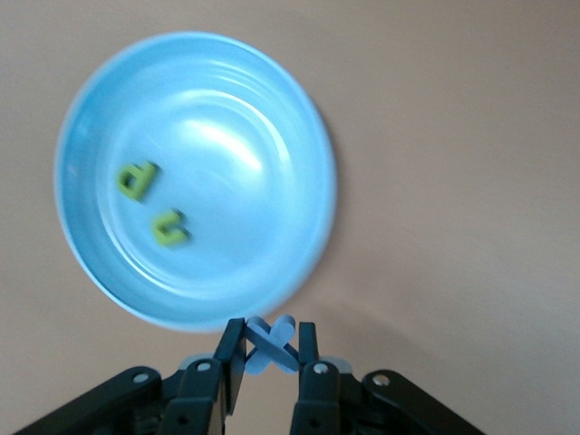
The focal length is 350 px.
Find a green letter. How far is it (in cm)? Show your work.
Position in the image: (133, 180)
Edges: (121, 170), (149, 185)
Size in the image = sqrt((149 - 121)^2 + (185 - 170)^2) = 32 px
Real size: about 2.4 cm
Depth = focal length * real size / size in the image = 350 * 2.4 / 32 = 26.2 cm
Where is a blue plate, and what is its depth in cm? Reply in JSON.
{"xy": [196, 177], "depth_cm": 25.5}
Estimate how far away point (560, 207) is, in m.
0.22
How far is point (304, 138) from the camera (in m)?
0.23
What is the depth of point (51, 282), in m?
0.29
